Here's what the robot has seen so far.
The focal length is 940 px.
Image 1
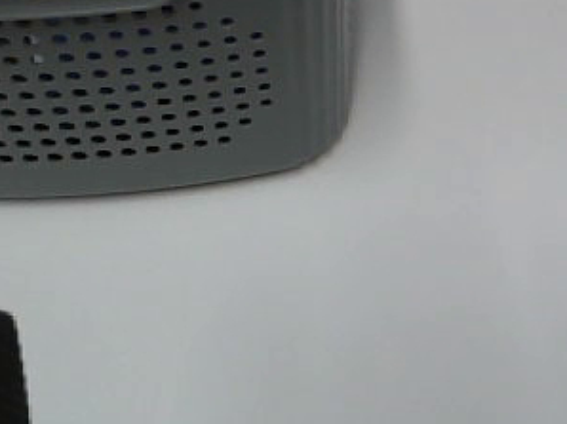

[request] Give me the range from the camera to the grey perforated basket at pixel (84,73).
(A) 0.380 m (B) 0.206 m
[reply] A
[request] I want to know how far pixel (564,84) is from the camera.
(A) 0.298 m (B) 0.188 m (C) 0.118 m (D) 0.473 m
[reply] D
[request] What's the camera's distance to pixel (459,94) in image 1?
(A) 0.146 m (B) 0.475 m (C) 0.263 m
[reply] B
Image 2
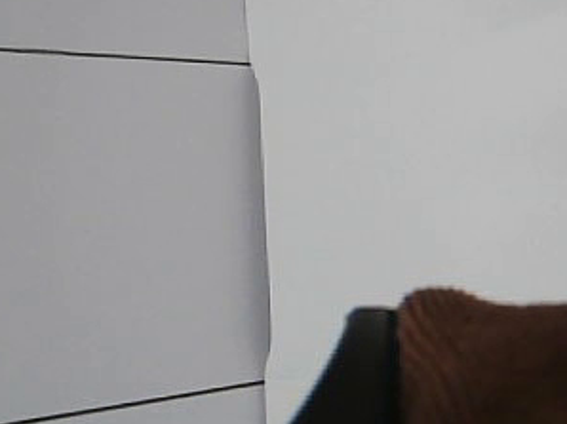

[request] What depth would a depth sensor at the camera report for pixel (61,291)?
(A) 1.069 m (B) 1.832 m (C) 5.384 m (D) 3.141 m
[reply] A
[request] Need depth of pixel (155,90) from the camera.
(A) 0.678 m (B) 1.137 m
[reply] B
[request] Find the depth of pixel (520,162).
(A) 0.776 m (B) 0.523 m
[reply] A
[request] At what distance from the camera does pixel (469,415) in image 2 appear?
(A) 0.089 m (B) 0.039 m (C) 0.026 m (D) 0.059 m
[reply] A
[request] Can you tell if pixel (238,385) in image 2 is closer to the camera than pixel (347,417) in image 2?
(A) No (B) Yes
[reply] A
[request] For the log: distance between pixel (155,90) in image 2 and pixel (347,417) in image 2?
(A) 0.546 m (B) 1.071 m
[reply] B
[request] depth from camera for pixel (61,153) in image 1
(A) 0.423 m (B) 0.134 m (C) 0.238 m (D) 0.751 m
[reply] A
